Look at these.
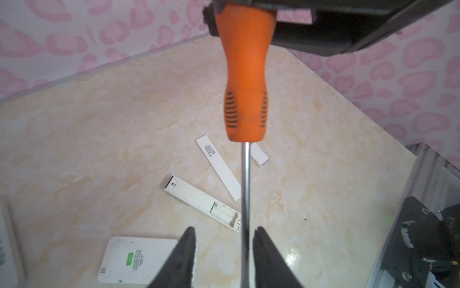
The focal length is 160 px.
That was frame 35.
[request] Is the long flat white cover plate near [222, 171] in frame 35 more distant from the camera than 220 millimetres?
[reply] Yes
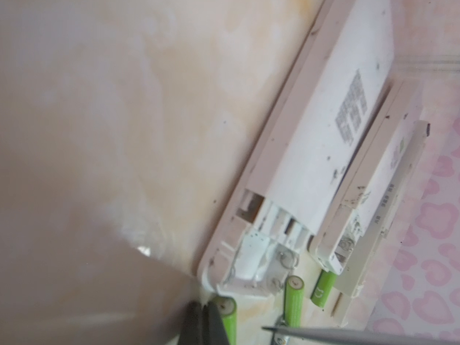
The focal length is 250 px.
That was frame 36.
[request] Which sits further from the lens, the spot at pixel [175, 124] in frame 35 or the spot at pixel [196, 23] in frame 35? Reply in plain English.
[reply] The spot at pixel [196, 23] in frame 35 is the farther one.
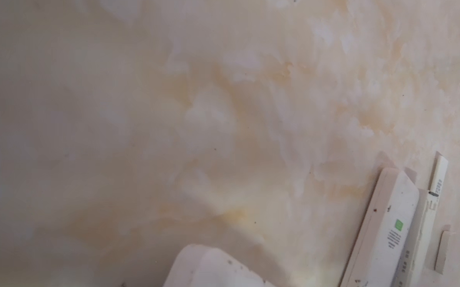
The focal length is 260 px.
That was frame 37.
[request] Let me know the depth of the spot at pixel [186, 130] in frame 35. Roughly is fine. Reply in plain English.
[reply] 377 millimetres from the camera.
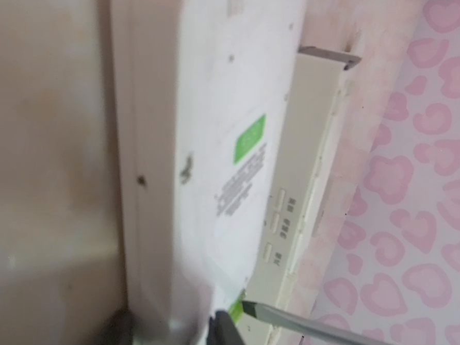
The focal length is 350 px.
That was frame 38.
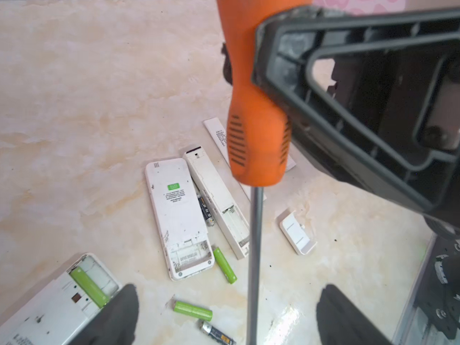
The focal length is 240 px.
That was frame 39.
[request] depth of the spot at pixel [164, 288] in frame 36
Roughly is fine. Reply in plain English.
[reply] The depth is 79 millimetres.
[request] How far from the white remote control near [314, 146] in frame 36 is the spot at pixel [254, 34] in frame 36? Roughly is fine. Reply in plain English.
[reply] My estimate is 41 millimetres.
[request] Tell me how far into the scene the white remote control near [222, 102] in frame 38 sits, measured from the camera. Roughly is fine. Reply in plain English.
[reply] About 68 millimetres.
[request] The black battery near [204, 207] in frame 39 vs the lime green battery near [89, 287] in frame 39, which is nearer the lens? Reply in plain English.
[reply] The lime green battery sits closer.
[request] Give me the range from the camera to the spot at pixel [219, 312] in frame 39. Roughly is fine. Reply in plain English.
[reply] I'd estimate 281 millimetres.
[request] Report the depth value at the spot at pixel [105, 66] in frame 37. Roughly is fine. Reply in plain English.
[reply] Estimated at 97 millimetres.
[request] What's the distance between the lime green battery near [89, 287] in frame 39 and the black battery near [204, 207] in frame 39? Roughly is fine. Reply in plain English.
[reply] Close to 145 millimetres.
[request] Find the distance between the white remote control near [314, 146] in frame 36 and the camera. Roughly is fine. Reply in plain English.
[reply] The white remote control near [314, 146] in frame 36 sits about 92 millimetres away.
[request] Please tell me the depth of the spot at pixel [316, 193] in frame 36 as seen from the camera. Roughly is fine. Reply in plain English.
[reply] Depth: 102 millimetres.
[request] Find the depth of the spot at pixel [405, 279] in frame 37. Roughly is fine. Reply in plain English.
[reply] About 199 millimetres.
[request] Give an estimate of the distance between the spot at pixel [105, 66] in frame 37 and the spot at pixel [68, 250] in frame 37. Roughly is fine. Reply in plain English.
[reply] Looks like 59 millimetres.
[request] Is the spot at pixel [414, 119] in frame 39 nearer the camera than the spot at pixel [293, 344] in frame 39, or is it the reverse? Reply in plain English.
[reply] Closer: the spot at pixel [414, 119] in frame 39
